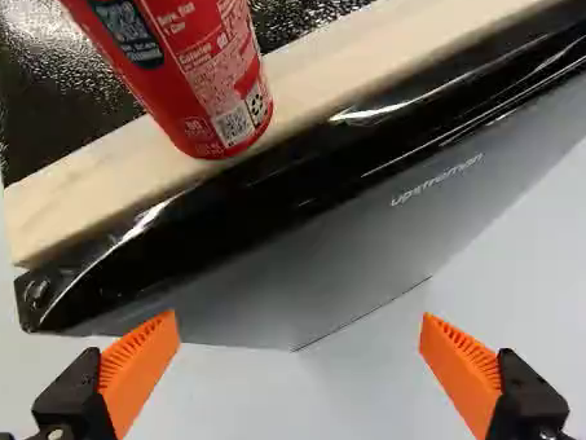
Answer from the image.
- true distance the spot at <205, 419> to the spot at <184, 224> (m): 0.88
- camera range to the pale wooden strip located at <379, 52> (m): 0.18
- camera range to the spot at <346, 381> (m): 0.81
- depth at the spot at <494, 31> (m): 0.18
- distance from camera to the spot at <440, 439> (m): 0.72
- the spot at <91, 139> z-depth (m): 0.20
- the spot at <205, 419> range from camera (m): 0.82
